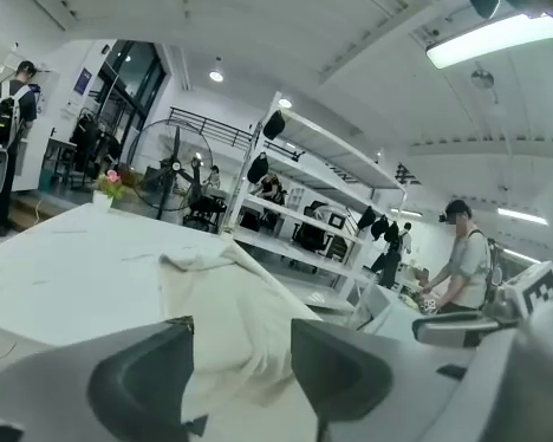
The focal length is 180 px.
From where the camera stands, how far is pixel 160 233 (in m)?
0.55

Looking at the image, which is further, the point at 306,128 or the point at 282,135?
the point at 282,135

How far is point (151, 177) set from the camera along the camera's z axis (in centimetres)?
119.6

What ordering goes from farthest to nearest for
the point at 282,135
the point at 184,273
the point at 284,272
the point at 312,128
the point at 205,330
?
1. the point at 284,272
2. the point at 282,135
3. the point at 312,128
4. the point at 184,273
5. the point at 205,330

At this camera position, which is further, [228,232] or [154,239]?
[228,232]

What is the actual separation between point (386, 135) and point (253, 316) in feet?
11.01

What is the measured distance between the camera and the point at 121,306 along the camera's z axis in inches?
7.06

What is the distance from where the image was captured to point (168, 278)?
31.4cm

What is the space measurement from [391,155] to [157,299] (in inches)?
137.13

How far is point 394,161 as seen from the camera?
2.73 meters

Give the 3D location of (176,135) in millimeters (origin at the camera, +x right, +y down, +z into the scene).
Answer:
(-789, -727, 1252)

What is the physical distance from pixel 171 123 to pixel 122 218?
109.4 centimetres

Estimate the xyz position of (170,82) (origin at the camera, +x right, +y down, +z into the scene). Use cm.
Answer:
(-363.3, -530.9, 500.4)

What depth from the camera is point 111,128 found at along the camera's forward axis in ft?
10.67

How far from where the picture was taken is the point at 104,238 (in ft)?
1.07

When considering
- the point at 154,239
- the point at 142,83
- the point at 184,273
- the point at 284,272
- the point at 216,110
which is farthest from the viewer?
the point at 216,110

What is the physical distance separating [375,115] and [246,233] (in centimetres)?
263.9

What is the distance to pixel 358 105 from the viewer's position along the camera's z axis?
93.47 inches

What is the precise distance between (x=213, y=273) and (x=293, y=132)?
6.199ft

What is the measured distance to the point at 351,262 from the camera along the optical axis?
105.23 inches

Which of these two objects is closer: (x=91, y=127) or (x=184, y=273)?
(x=184, y=273)

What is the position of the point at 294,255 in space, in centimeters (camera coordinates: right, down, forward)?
(18.7, 34.4, 176.9)

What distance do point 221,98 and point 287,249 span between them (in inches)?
294.80
